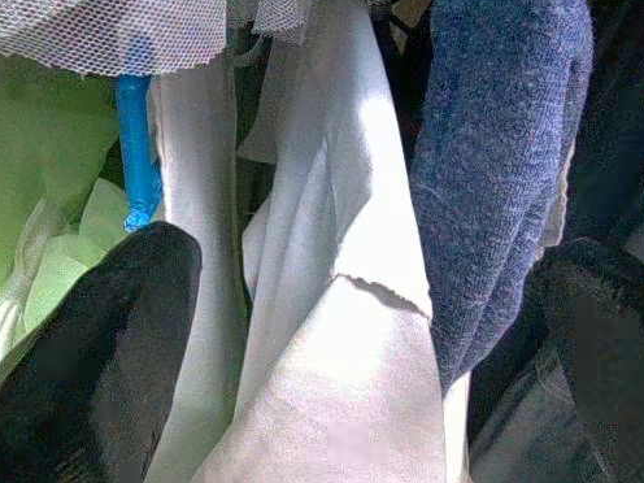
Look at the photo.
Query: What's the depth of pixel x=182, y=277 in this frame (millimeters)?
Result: 95
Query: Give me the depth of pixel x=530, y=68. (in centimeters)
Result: 10.8
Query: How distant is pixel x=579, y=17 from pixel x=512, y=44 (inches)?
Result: 0.5
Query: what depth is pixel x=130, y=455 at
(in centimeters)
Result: 7.4
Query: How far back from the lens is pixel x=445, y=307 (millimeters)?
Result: 123
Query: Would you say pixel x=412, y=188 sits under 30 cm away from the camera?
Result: yep
